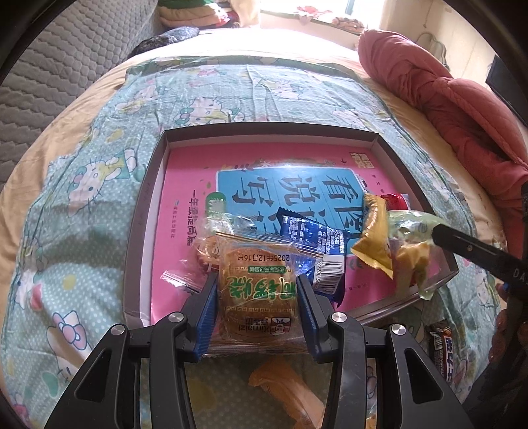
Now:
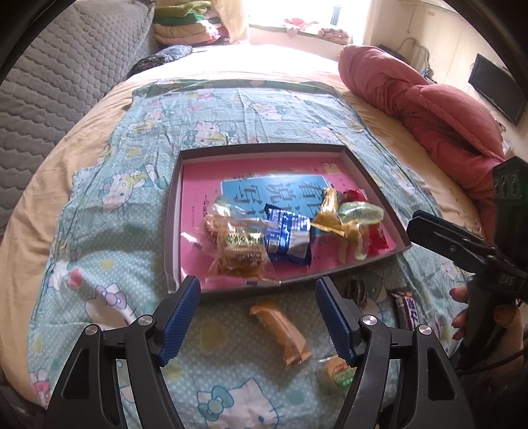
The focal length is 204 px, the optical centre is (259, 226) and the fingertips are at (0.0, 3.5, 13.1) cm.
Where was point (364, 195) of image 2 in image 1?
[404, 199]
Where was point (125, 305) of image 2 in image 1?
[85, 344]
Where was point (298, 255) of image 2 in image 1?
[327, 292]
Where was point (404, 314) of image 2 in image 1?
[441, 359]
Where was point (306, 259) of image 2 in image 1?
[337, 295]
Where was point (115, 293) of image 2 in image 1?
[74, 326]
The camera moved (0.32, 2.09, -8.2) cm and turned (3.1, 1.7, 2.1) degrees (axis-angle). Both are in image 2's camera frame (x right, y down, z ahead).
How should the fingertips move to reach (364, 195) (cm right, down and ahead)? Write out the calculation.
Match in image 1: (404, 199)
Lens distortion: too large to triangulate
Estimated depth ≈ 26.9 cm
Right of the camera ≈ 15.3 cm
Down from the camera ≈ -4.6 cm
From the fingertips = (right, down, depth) − fingertips = (15.3, -4.6, 26.9) − (0.0, 3.5, 13.1) = (15.3, -8.1, 13.8) cm
Between the fingers? no
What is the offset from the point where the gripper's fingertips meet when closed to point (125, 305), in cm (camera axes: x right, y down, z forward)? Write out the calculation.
Match in image 1: (85, 344)
Lens distortion: too large to triangulate
Estimated depth ≈ 16.7 cm
Right of the camera ≈ -13.9 cm
Down from the camera ≈ 8.2 cm
From the fingertips = (right, down, depth) − fingertips = (-13.9, 8.2, 16.7) − (0.0, 3.5, 13.1) = (-13.9, 4.7, 3.6) cm
Between the fingers? no
